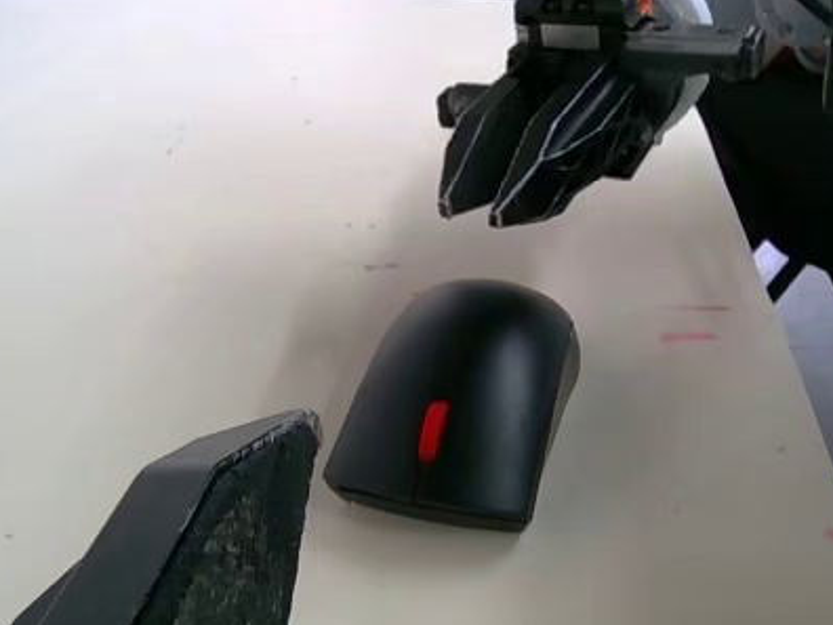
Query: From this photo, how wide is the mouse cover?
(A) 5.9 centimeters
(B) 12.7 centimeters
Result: A
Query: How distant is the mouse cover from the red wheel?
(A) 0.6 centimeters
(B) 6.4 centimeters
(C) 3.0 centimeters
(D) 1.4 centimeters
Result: C
